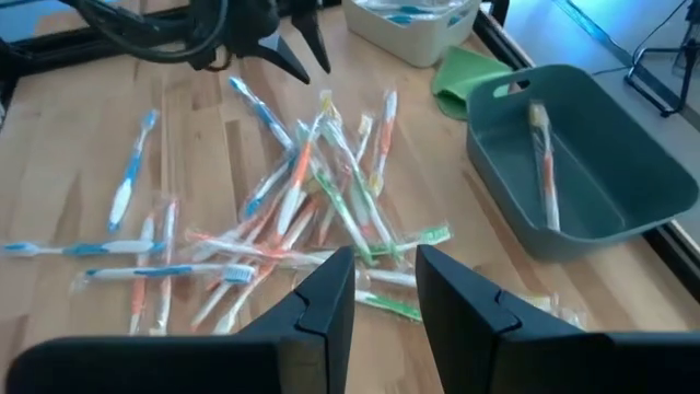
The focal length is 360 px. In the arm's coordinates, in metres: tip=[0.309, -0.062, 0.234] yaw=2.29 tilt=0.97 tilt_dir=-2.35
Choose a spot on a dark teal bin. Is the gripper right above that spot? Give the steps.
Dark teal bin: at (626, 186)
Going straight down, the gripper lands at: (395, 375)
Offset right in the picture: about 0.247 m
Offset up in the picture: about 0.169 m
Picture right, in the arm's axes = (cos(yaw), sin(yaw)) = (cos(2.29), sin(2.29)) = (-0.659, 0.752)
Picture up, in the arm's axes = (-sin(yaw), cos(yaw)) = (-0.752, -0.659)
Move = offset right * picture right + offset up * picture up = 0.247 * (-0.659, 0.752) + 0.169 * (-0.752, -0.659) = (-0.290, 0.074) m
Goal = tip + move = (0.309, -0.062) + (-0.290, 0.074) = (0.019, 0.012) m
Distance to move = sqrt((-0.290)^2 + 0.074^2) = 0.299 m
Lined up (within 0.02 m)? 0.299 >= 0.02, so no
